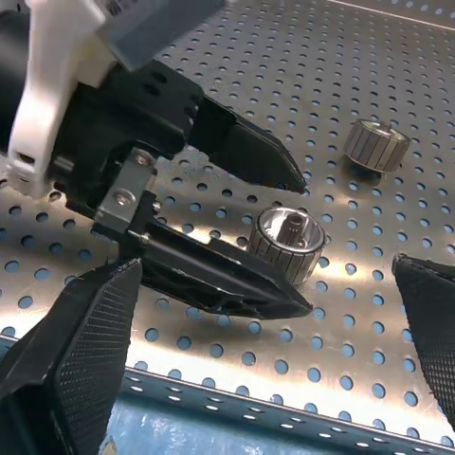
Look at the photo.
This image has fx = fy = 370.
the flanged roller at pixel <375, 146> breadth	37 mm
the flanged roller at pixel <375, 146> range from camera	234 mm
